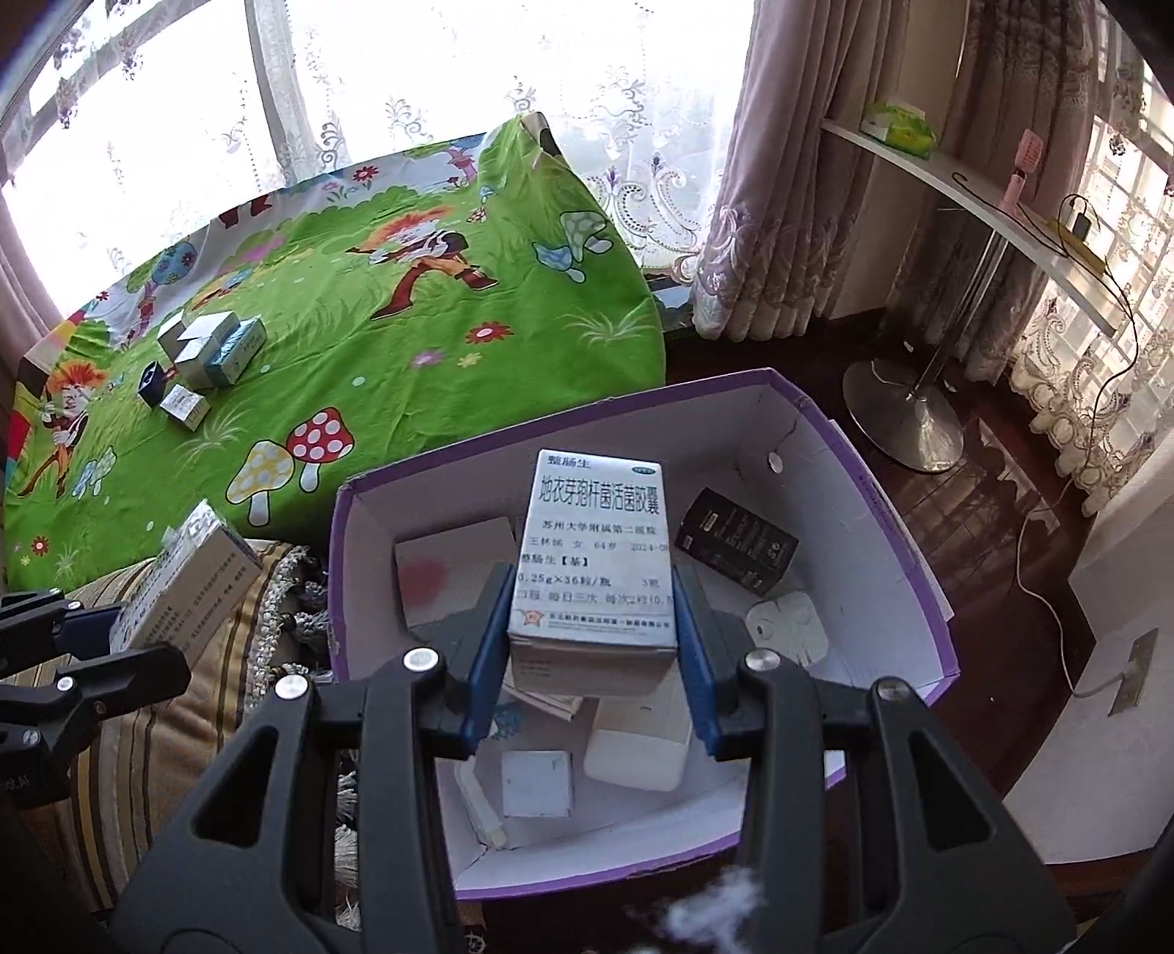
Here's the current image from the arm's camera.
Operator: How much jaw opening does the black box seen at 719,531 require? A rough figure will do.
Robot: 5 centimetres.
